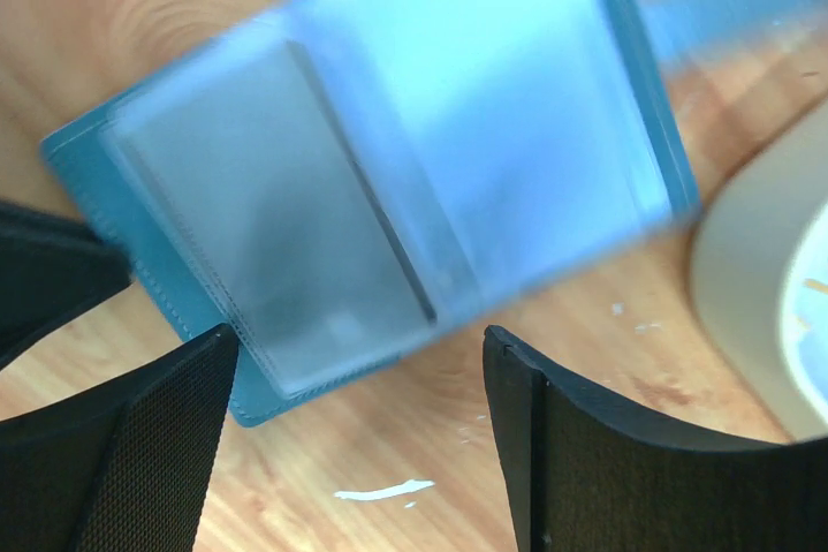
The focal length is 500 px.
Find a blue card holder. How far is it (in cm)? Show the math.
Location: (288, 178)
Endpoints: (140, 280), (644, 31)
Size in pixels = √((644 − 140)² + (280 − 31)²) = 562 px
Actual size ≈ 16.0 cm
Depth = focal length × actual size ÷ size in pixels = 500 × 16.0 ÷ 562 = 14.2 cm
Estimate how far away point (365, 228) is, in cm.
14.2
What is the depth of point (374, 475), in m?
0.171
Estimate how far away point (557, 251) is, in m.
0.150
